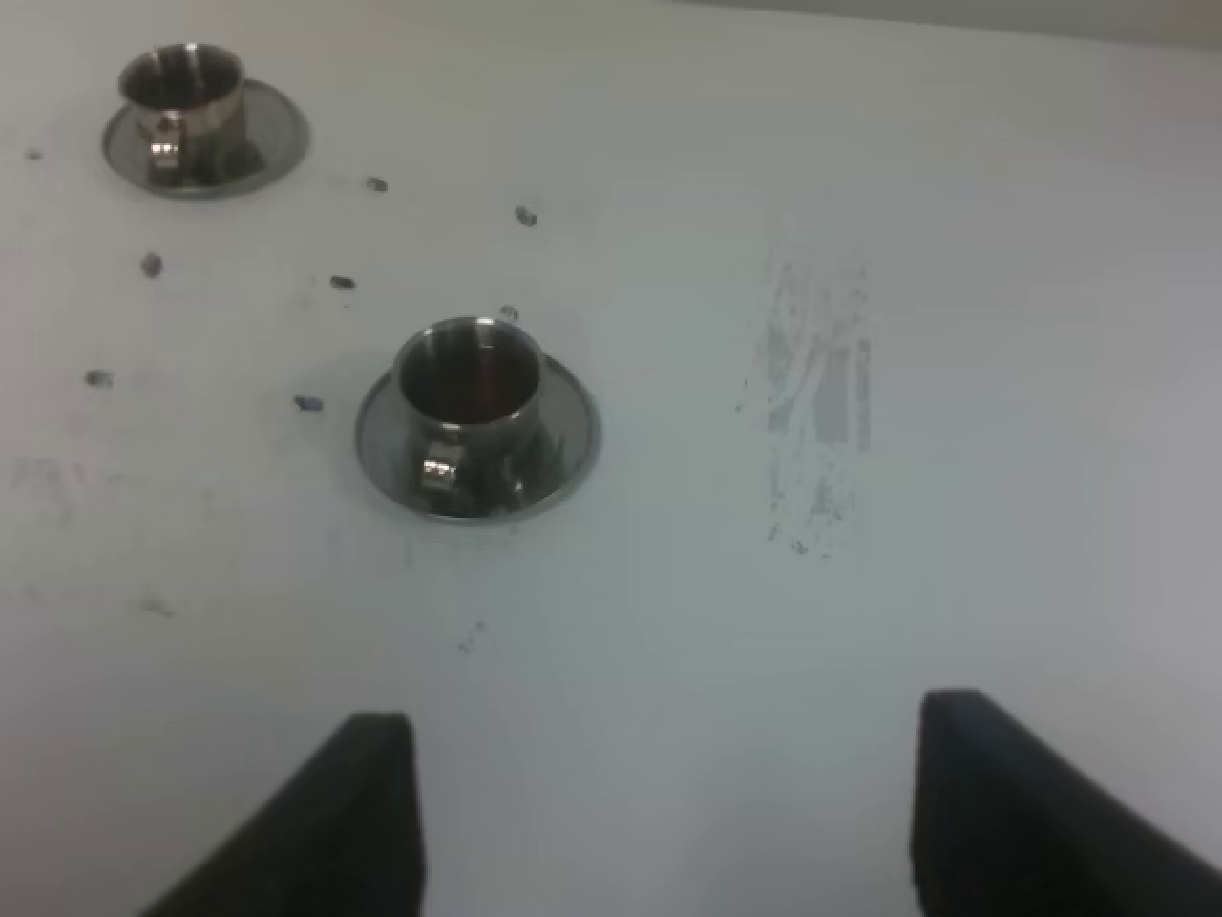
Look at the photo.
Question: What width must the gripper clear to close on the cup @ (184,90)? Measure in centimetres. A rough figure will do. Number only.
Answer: 5

